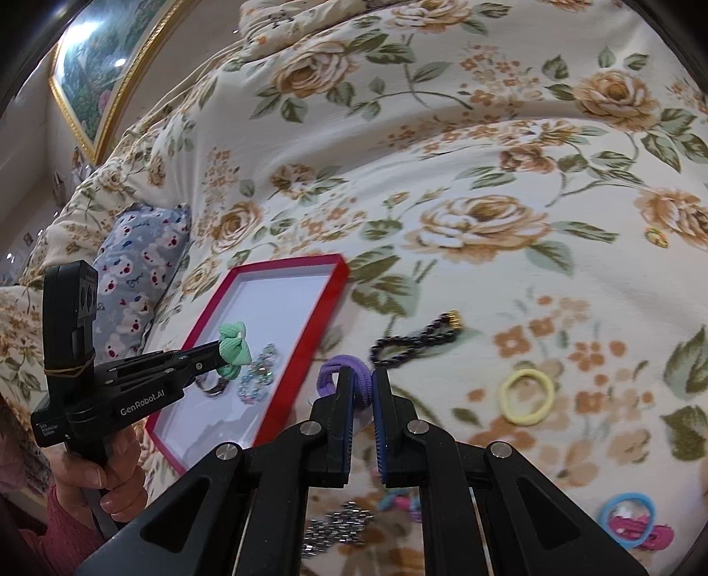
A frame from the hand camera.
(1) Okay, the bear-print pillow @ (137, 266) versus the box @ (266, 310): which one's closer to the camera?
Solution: The box
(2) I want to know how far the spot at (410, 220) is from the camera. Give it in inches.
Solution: 12.6 in
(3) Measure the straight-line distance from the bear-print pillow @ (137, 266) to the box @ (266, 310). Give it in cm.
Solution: 54.7 cm
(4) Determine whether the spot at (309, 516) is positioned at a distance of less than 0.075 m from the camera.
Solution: No
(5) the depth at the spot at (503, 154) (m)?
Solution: 0.310 m
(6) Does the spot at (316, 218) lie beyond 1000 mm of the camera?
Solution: No
